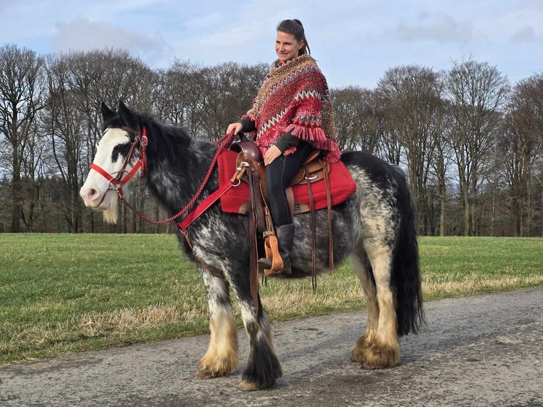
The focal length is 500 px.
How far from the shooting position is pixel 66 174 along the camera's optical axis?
4381 centimetres

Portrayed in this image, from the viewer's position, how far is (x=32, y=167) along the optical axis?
4369 centimetres

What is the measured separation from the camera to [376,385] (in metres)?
4.41

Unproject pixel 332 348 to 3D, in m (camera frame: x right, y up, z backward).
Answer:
(0.69, -1.65, -5.66)

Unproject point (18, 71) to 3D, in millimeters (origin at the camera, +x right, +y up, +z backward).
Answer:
(-21763, 11292, -42750)

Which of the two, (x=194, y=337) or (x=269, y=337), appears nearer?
(x=269, y=337)

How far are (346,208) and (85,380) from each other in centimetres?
299

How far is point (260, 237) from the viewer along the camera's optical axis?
4.71m

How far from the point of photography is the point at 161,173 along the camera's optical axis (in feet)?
15.5

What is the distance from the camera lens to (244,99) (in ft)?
129

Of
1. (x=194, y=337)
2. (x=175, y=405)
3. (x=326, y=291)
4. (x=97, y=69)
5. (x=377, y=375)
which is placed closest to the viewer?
(x=175, y=405)

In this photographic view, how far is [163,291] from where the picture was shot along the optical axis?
10.6m

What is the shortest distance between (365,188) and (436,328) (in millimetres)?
2468

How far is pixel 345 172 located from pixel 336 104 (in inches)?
1578

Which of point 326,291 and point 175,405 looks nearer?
point 175,405

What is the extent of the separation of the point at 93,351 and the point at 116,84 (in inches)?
1434

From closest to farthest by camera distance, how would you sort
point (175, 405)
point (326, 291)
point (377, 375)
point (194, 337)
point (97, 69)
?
1. point (175, 405)
2. point (377, 375)
3. point (194, 337)
4. point (326, 291)
5. point (97, 69)

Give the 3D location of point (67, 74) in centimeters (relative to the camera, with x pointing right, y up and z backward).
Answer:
(-1709, 1079, -4175)

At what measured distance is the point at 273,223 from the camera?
15.4ft

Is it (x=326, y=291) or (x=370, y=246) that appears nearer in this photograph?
(x=370, y=246)

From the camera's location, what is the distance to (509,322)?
22.0 ft

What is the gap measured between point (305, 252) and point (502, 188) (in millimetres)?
43584

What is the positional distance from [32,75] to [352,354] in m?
45.1
